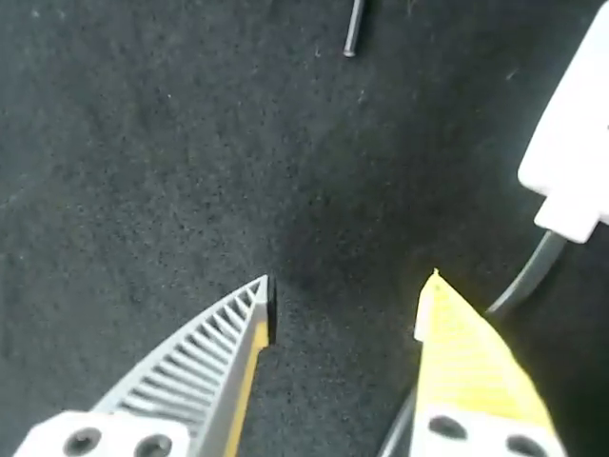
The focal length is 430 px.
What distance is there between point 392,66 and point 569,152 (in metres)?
0.048

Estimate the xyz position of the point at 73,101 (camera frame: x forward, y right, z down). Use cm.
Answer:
(13.5, -6.9, -3.8)

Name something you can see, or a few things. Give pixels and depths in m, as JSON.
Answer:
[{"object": "socket", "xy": [571, 144], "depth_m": 0.096}]

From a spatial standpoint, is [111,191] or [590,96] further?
[111,191]

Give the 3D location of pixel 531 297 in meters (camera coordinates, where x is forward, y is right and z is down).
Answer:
(0.118, 0.064, 0.020)

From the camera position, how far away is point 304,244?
128 mm

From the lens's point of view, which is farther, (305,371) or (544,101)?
(305,371)

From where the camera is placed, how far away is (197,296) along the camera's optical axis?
0.138 metres

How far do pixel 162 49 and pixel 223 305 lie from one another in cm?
7.6

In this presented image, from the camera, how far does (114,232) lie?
140 millimetres

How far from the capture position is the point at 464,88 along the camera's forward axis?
0.370 ft

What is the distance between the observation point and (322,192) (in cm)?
12.5

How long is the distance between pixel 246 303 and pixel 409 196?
53 mm

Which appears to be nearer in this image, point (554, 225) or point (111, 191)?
point (554, 225)

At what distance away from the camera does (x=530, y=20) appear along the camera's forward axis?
0.107 m

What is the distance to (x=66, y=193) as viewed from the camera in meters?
0.141

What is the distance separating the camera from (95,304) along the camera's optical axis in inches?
5.75

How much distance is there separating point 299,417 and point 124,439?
0.261 ft
